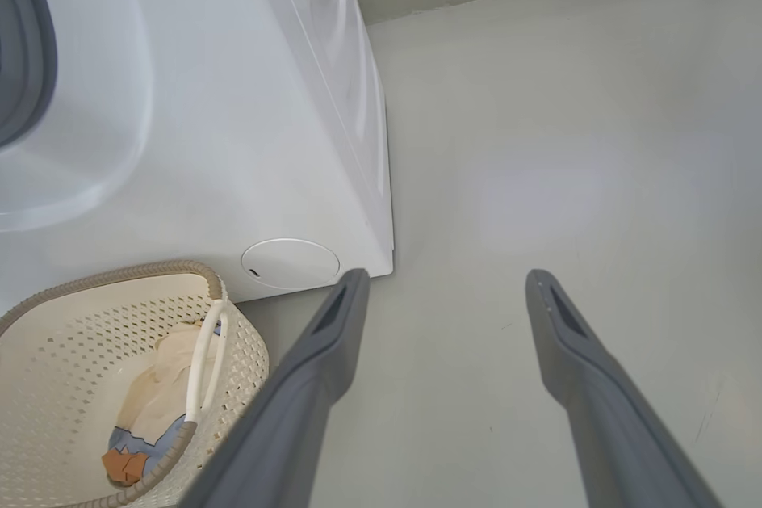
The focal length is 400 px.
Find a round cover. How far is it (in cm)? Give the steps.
Pixel: (290, 263)
Endpoints: (241, 265), (340, 265)
Size in pixels = 340 - 241 = 99 px
Actual size ≈ 10.5 cm
Distance from the camera = focal length × actual size / size in pixels = 400 × 10.5 / 99 = 42.4 cm
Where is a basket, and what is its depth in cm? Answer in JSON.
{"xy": [78, 330], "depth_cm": 45.0}
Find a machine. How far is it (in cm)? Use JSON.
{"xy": [201, 129], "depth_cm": 29.7}
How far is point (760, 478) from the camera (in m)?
0.322
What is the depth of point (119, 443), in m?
0.389
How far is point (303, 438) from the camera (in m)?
0.062
